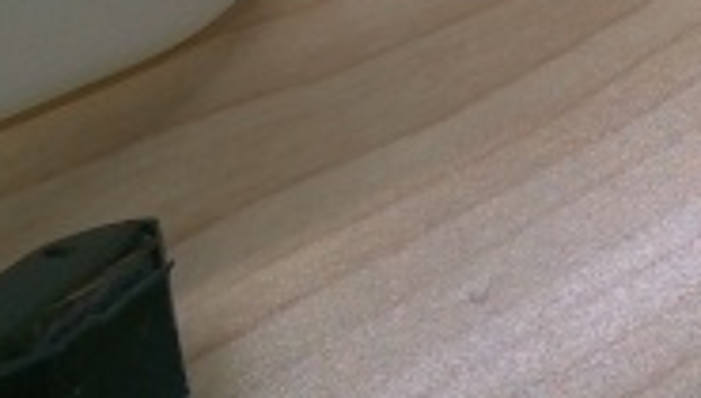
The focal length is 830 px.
In camera coordinates, the point at <107, 81> has a depth of 12 centimetres.
From the lens, the point at <138, 274> is about 8 centimetres away.
The point at <502, 202> and the point at <210, 301> sit about 4 centimetres from each other.
The point at <293, 115> appears at a camera distance of 12 centimetres.
Looking through the camera, the point at <316, 115> is about 12 centimetres away.
The point at <502, 202> appears at a camera distance of 11 centimetres.
